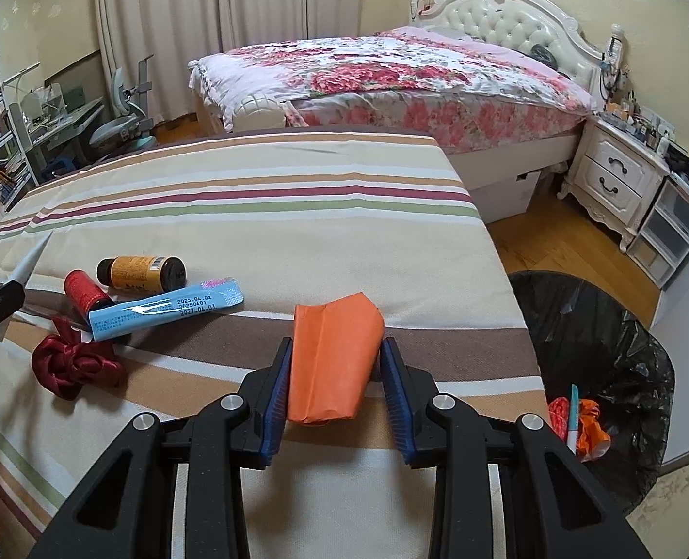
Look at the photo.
What depth would a depth sensor at the camera report for the floral bed near [387, 76]? No need to be exact.
0.57 m
distance camera the striped tablecloth near [242, 202]
No need to be exact.
0.22 m
How far off is the yellow-labelled brown bottle near [142, 270] from whoever took this picture? No need to be exact.
0.15 m
Is the folded orange wrapper near [331, 362] or is the blue sachet near [164, 314] the farther one from the camera?
The blue sachet
Can you tell me whether the spot at pixel [191, 67] or the red bottle near [84, 289] is closer to the camera?
The red bottle near [84, 289]
Can you tell me whether the spot at pixel [129, 169] or the spot at pixel [411, 456] is closer to the camera?
The spot at pixel [411, 456]
Find the distance between the spot at pixel [132, 298] and the camera. No need to be exact.
0.16 m
